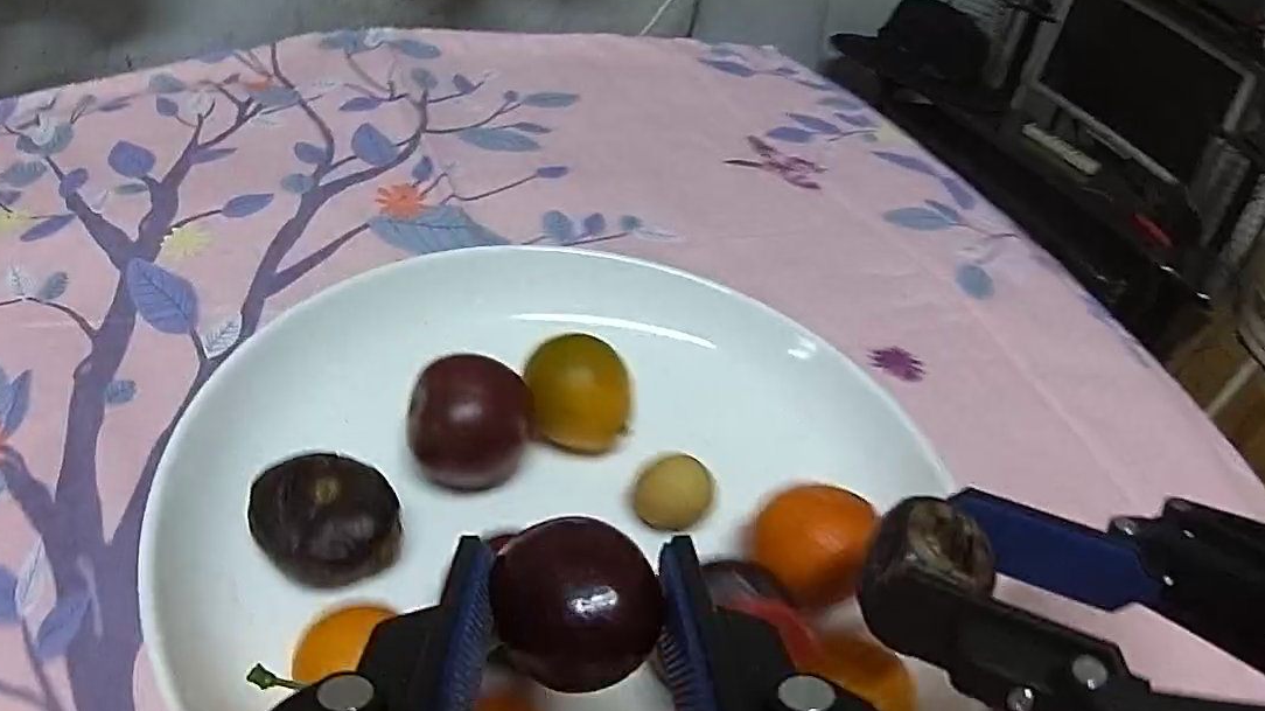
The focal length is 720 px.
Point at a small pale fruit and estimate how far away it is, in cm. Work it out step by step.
Pixel: (673, 492)
Opposite edges: (636, 474), (710, 511)
Size in the image = √((710 − 636)² + (511 − 474)²) = 83 px
Real size ≈ 2.7 cm
Distance = focal length × real size ÷ size in the image = 720 × 2.7 ÷ 83 = 23.4 cm
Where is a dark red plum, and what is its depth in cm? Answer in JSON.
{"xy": [575, 603], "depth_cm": 10.8}
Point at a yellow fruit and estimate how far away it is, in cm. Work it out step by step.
Pixel: (575, 390)
Opposite edges: (569, 334), (592, 456)
Size in the image = √((592 − 569)² + (456 − 334)²) = 124 px
Real size ≈ 4.2 cm
Distance = focal length × real size ÷ size in the image = 720 × 4.2 ÷ 124 = 24.4 cm
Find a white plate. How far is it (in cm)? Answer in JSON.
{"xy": [768, 340], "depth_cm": 28.2}
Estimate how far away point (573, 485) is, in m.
0.241
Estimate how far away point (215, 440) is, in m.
0.201
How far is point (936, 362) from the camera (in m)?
0.326
